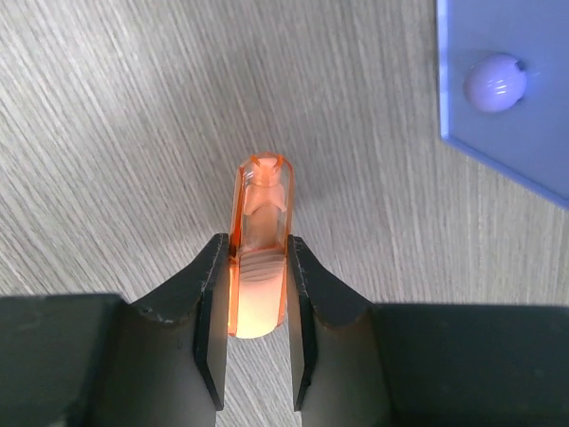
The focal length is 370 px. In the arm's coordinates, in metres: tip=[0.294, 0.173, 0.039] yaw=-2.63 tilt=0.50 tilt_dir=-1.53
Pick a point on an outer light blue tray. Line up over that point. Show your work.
Outer light blue tray: pixel (513, 13)
Going straight down, the gripper lands at: (259, 243)
Error right in the image ≈ 0.080 m
Error up in the image ≈ 0.083 m
Image right, in the arm's axes = (cos(yaw), sin(yaw)) = (cos(-2.63), sin(-2.63)) = (-0.872, -0.490)
Image up, in the arm's axes = (-sin(yaw), cos(yaw)) = (0.490, -0.872)
Move = error right × image right + error up × image up = 0.080 × (-0.872, -0.490) + 0.083 × (0.490, -0.872) = (-0.029, -0.112) m
New position = tip + move = (0.294, 0.173) + (-0.029, -0.112) = (0.265, 0.061) m
Length of the move = √((-0.029)² + (-0.112)²) = 0.116 m
Lined up already (within 0.02 m)? 0.116 ≥ 0.02, so no
